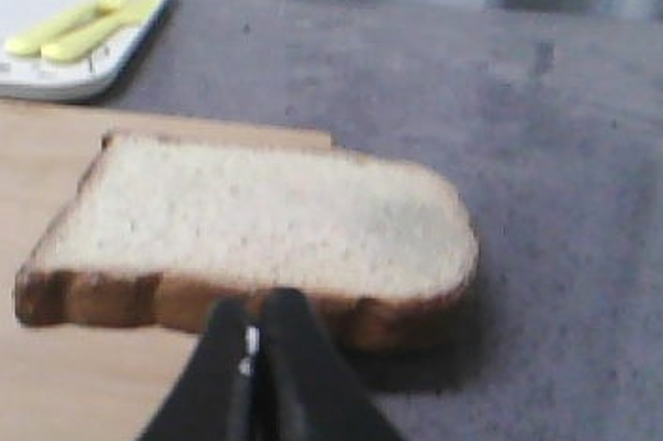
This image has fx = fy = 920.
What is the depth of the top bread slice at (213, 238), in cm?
29.2
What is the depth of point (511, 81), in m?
0.563
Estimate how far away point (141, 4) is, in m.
0.648
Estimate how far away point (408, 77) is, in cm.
56.1
